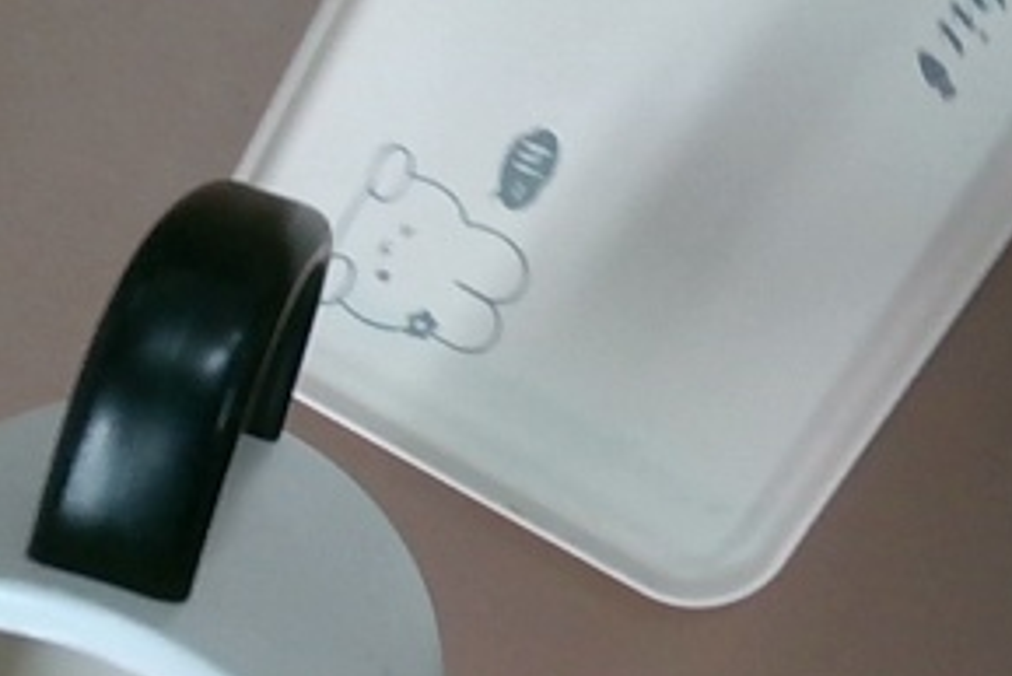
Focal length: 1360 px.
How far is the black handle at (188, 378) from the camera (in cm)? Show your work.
Actual span ≈ 4.1 cm
Opposite edges: (119, 585), (252, 187)
Apparent span = √((252 − 119)² + (585 − 187)²) = 420 px
Distance = focal length × actual span ÷ apparent span = 1360 × 4.1 ÷ 420 = 13.3 cm
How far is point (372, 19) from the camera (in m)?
0.431
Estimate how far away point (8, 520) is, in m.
0.126
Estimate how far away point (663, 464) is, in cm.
46.0
